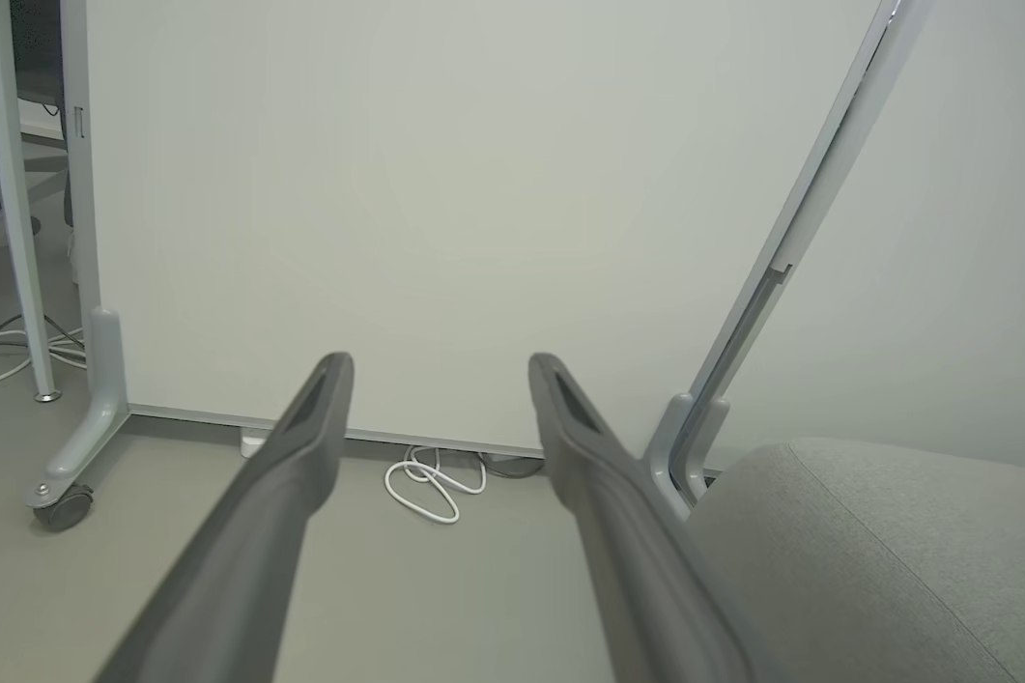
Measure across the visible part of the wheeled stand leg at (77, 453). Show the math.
True size ≈ 27.5 cm
Opposite edges: (50, 529), (120, 335)
Apparent size = √((120 - 50)² + (529 - 335)²) = 206 px
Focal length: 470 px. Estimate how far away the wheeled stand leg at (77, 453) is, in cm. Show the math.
Depth = focal length · true size / apparent size = 470 · 27.5 / 206 = 62.7 cm
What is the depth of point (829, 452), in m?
0.552
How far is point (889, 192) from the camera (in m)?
0.706
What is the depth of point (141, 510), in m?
0.663
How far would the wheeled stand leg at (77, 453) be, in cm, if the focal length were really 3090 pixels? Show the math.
Depth = focal length · true size / apparent size = 3090 · 27.5 / 206 = 412.5 cm
